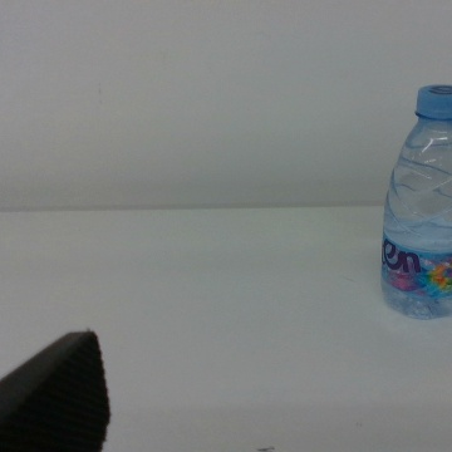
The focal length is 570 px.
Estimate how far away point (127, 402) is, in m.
0.36
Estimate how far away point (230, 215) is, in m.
0.60
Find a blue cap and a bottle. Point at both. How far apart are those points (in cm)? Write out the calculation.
Blue cap: pixel (440, 98), depth ≈ 35.7 cm
Bottle: pixel (432, 196), depth ≈ 37.1 cm
Offset in the image plane ≈ 6.1 cm
Depth offset = 37.1 - 35.7 = 1.4 cm
Distance = sqrt(offset in the image plane^2 + depth offset^2) = sqrt(6.1^2 + 1.4^2) = 6.3 cm
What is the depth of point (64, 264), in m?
0.51
